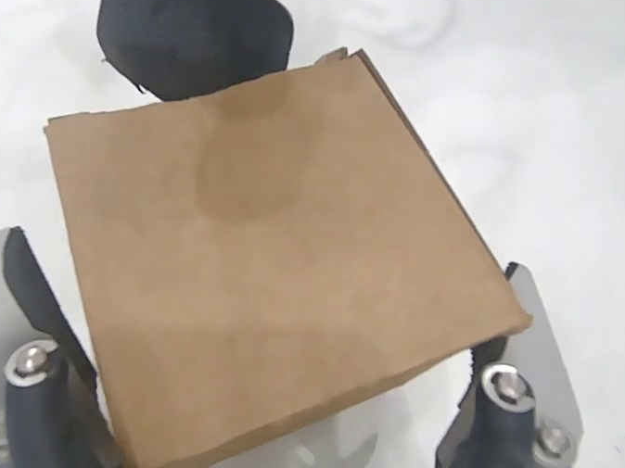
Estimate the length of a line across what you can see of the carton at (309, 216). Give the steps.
Actual size ≈ 7.6 cm
Edges: (84, 312), (435, 164)
Size in the image = sqrt((435 - 84)^2 + (312 - 164)^2) = 381 px
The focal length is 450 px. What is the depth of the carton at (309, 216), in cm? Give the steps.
Depth = focal length * actual size / size in the image = 450 * 7.6 / 381 = 9.0 cm
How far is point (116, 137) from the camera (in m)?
0.10
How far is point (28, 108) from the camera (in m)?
0.21
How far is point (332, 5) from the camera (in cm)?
25.2
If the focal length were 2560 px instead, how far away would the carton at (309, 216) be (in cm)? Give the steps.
Depth = focal length * actual size / size in the image = 2560 * 7.6 / 381 = 51.1 cm
